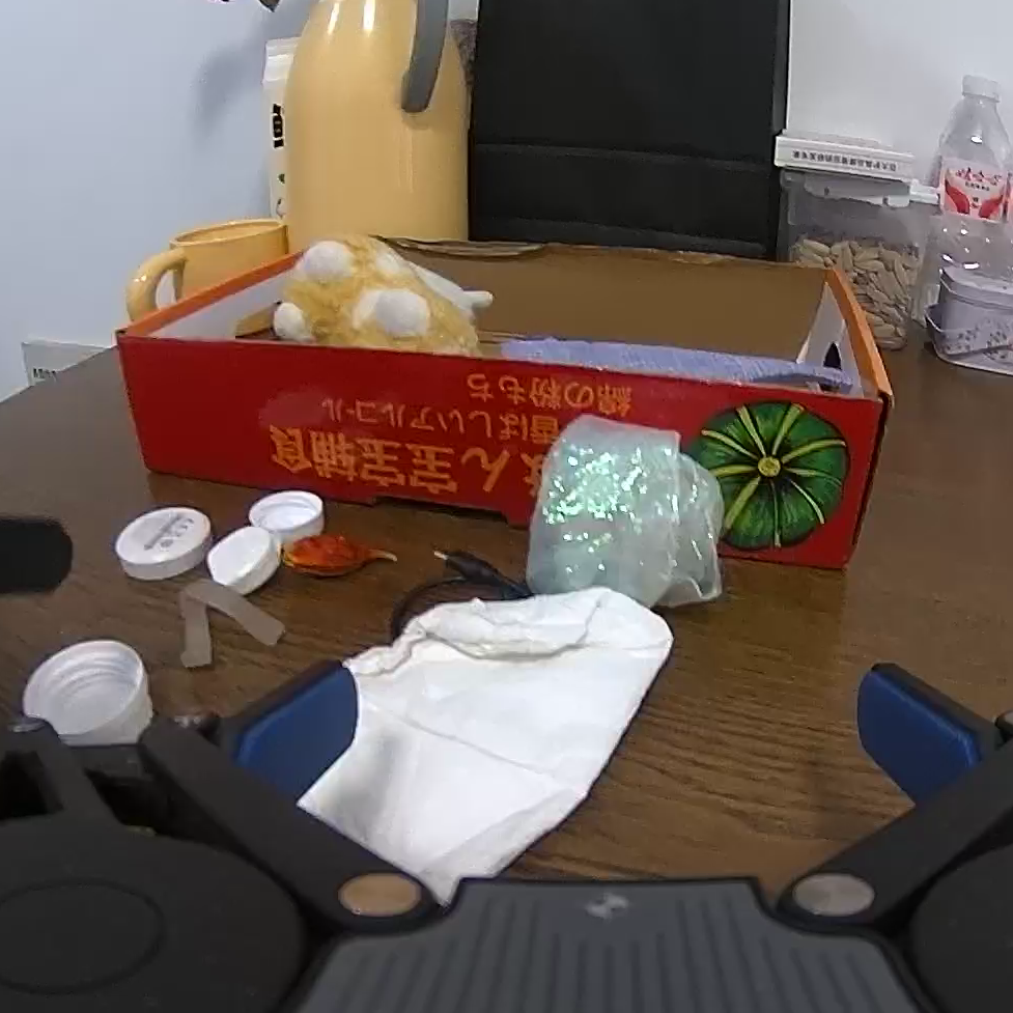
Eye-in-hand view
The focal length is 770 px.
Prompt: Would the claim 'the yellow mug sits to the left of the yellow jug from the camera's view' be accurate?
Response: yes

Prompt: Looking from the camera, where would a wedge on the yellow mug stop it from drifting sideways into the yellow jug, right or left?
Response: right

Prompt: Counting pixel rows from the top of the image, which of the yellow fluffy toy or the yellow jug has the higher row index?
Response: the yellow fluffy toy

